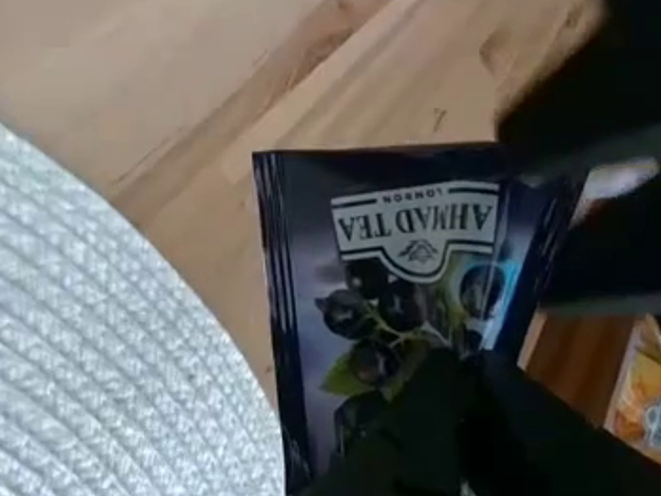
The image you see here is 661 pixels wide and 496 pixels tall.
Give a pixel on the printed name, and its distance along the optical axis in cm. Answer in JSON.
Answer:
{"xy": [415, 220], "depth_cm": 10.7}

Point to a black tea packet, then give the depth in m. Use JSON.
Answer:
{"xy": [387, 267], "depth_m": 0.109}

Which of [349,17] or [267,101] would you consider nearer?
[267,101]

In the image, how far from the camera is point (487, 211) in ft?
0.339

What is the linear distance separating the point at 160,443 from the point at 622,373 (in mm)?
207

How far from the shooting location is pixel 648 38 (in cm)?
8.0

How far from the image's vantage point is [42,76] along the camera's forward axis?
0.500ft

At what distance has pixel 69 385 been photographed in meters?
0.150

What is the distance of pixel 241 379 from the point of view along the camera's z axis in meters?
0.182

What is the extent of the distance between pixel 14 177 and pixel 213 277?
55 millimetres

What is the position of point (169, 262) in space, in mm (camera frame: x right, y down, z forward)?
(-42, 4, 171)

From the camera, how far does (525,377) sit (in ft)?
0.290

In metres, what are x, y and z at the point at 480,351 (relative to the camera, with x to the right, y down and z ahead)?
(0.025, 0.018, 0.102)

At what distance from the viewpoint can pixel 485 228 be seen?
0.104 metres

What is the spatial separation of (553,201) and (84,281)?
11.1cm

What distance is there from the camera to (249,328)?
0.187 meters

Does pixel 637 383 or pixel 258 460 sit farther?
pixel 637 383

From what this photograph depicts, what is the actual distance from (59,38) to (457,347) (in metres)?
0.119

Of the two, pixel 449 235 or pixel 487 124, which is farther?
pixel 487 124
